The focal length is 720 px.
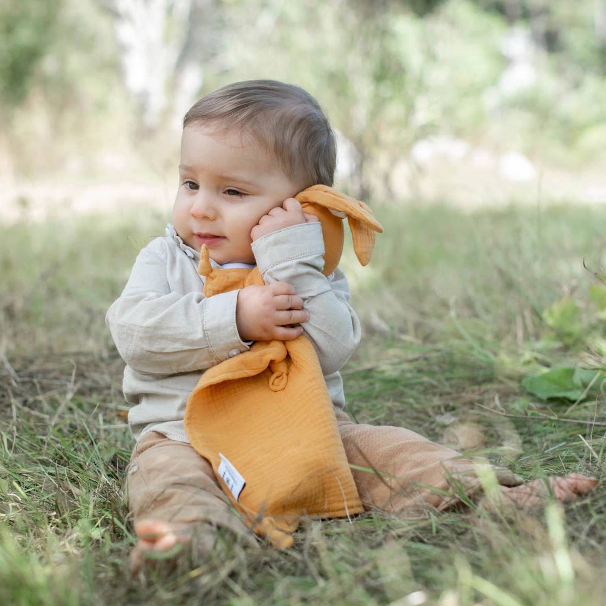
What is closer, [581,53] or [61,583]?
[61,583]

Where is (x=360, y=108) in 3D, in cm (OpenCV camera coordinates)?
(53, -180, 663)

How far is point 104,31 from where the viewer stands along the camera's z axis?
19443mm

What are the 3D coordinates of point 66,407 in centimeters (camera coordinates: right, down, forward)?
(-74, 33, 223)

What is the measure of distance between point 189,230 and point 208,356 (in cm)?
33

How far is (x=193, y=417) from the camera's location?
1624 millimetres

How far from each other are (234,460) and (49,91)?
14.4 metres

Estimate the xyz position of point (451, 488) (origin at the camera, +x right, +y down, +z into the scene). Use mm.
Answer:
(308, 384, 1496)

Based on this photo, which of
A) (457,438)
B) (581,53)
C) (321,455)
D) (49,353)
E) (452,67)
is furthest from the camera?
(581,53)

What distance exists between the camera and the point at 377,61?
6563mm

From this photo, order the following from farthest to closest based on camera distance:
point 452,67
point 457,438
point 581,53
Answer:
point 581,53 > point 452,67 > point 457,438

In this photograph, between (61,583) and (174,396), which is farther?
(174,396)

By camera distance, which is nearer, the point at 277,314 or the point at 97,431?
the point at 277,314

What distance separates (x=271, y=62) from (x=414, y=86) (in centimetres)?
158

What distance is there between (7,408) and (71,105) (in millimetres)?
11538

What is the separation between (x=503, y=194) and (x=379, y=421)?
16.3 feet

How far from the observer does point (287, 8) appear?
13.0 metres

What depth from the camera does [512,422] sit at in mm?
2139

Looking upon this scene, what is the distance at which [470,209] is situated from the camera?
5.79 m

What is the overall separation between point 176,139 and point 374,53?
17.9 feet

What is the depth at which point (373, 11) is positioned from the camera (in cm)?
669

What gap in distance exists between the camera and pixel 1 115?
11761mm

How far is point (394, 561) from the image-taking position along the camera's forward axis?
1.17 metres
